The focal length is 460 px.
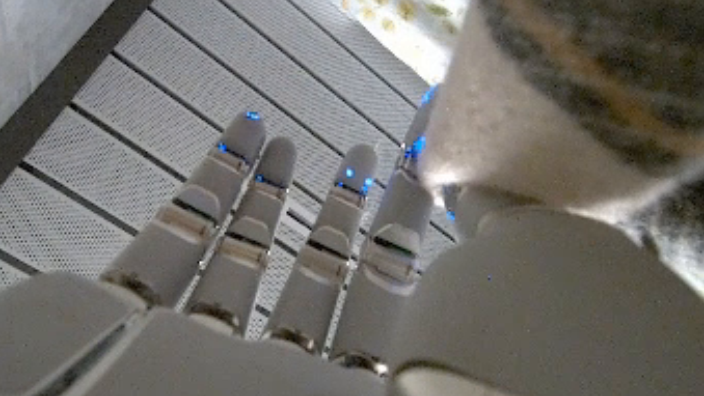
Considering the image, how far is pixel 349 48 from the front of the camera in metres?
1.857

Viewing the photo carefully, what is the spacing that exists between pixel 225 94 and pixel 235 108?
0.053 meters

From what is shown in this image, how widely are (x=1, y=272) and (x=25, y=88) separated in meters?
0.432

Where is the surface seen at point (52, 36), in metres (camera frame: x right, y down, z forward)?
(-0.749, -0.371, 1.132)

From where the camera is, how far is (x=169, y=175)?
4.299 feet

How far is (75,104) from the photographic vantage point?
122.8 cm

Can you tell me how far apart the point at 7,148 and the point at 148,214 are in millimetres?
362

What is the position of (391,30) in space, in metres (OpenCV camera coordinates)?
(0.063, -0.260, 0.807)

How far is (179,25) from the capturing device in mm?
1475

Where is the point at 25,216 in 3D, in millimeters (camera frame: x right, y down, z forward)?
(-808, 44, 1088)

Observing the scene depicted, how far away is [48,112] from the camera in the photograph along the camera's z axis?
3.879 feet

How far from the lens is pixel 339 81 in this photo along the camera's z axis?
1.770 m

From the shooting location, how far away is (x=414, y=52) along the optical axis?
824 mm

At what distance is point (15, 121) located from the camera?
3.724 feet

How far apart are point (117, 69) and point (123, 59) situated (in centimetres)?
4.0

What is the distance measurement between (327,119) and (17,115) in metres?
0.935

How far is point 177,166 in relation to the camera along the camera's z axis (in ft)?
4.361
